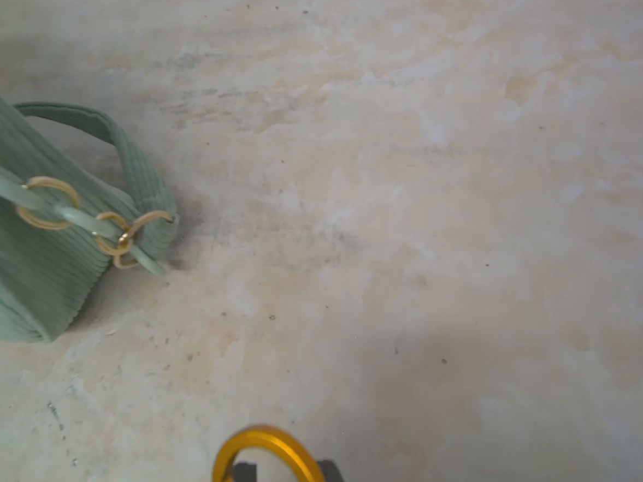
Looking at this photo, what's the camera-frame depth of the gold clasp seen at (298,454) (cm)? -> 7.4cm.
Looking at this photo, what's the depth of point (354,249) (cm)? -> 19.1cm.
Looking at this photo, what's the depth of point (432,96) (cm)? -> 23.1cm.
